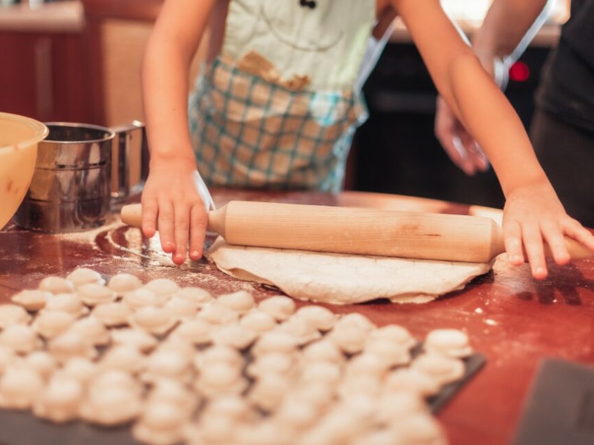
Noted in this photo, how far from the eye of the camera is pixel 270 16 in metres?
1.37

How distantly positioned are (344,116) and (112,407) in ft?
3.26

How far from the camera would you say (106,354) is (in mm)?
610

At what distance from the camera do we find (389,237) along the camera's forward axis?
883mm

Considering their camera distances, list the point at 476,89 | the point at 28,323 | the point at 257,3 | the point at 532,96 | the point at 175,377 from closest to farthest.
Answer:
the point at 175,377
the point at 28,323
the point at 476,89
the point at 257,3
the point at 532,96

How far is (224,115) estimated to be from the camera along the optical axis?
4.62 ft

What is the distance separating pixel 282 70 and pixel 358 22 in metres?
0.18

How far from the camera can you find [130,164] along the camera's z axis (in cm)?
114

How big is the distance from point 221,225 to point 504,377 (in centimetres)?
39

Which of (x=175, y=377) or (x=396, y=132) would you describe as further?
(x=396, y=132)

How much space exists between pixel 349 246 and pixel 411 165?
69.4 inches

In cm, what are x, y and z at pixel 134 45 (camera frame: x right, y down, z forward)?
(-43, -46, 193)

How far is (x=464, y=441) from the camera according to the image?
0.53 m

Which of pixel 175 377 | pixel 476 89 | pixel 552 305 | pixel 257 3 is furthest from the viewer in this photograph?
pixel 257 3

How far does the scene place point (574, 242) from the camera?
0.85 metres

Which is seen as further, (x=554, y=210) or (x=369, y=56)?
(x=369, y=56)

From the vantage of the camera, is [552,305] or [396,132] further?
[396,132]

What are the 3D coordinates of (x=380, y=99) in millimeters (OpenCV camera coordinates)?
(280, -414, 2492)

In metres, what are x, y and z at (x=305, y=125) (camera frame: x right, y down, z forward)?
(0.02, -0.18, 1.39)

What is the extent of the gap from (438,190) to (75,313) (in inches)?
81.0

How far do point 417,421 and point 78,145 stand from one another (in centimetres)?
64

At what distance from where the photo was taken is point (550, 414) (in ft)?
1.80

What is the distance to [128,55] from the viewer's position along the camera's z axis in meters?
1.94
